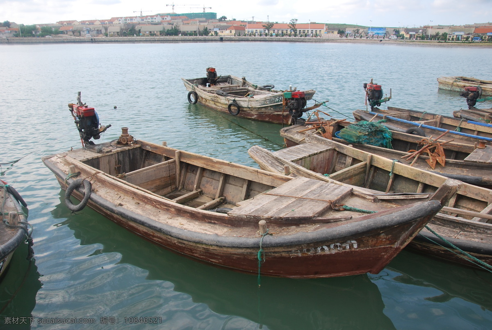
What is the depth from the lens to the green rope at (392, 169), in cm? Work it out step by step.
Edge pixels: (396, 159), (389, 176)
Physical size across the line of sight ≈ 39.3 cm
Size in the image = sqrt((396 - 389)^2 + (176 - 159)^2) = 18 px
Focal length ≈ 320 px
Distance from the camera = focal length * physical size / size in the image = 320 * 39.3 / 18 = 698.7 cm
